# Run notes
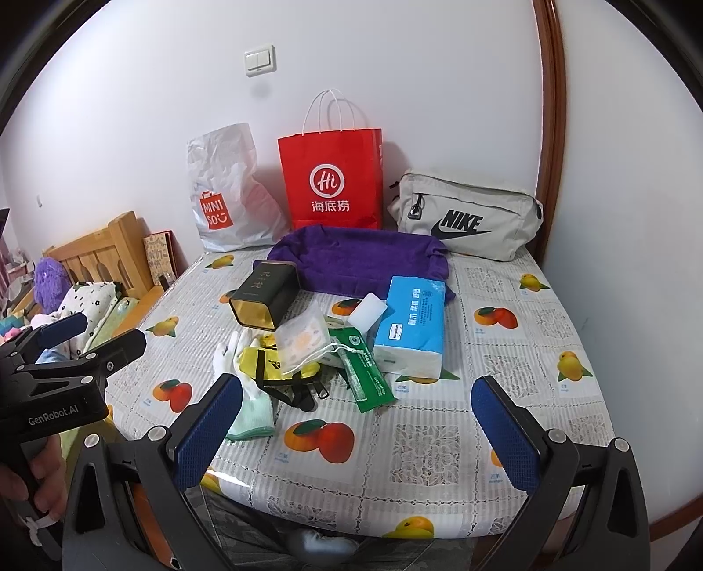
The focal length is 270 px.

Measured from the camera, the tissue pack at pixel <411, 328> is 345 millimeters away.
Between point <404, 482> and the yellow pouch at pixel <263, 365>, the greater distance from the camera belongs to the yellow pouch at pixel <263, 365>.
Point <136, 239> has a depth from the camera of 801 millimeters.
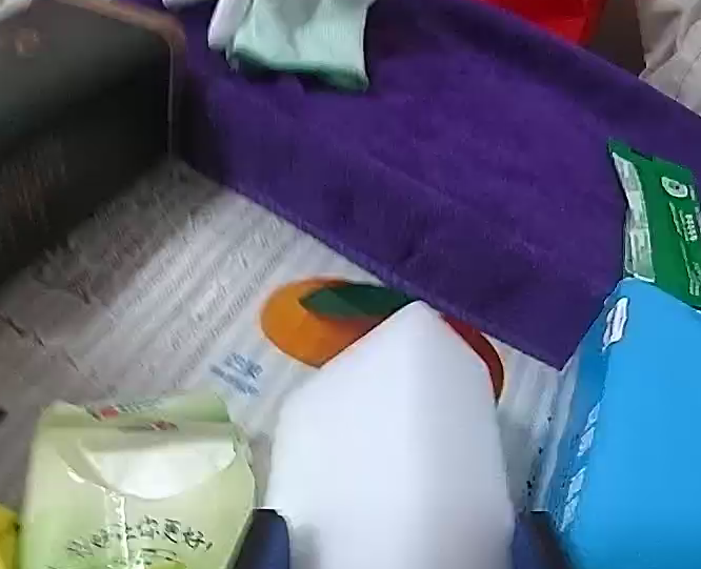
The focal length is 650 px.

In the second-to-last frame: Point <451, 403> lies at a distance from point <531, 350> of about 178 millimeters.
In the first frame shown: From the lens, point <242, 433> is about 277 millimeters away.
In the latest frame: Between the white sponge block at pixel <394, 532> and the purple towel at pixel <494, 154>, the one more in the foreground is the white sponge block.
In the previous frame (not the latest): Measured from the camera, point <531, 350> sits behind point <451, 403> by 55 millimeters.
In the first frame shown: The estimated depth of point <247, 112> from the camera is 594 millimeters.
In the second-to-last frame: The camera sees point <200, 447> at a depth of 68 millimeters.
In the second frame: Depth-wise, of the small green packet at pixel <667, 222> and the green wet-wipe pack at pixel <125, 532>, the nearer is the green wet-wipe pack.
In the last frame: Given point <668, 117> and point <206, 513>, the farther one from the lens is point <668, 117>.
